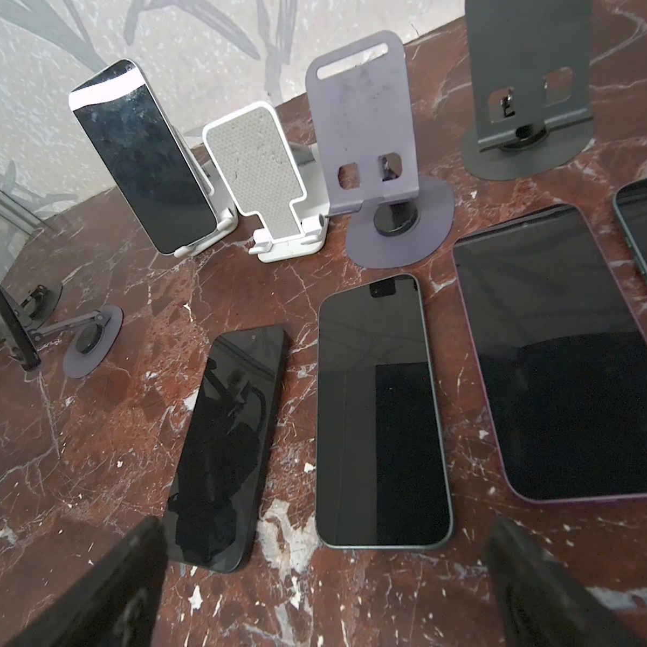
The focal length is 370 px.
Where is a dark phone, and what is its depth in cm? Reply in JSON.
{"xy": [594, 436], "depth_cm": 15.7}
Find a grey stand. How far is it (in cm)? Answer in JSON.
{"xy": [530, 131], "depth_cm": 23.8}
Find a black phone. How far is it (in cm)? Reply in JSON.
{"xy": [210, 520], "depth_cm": 22.5}
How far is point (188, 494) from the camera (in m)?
0.242
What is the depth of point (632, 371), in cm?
16.1
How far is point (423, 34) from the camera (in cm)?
42.2
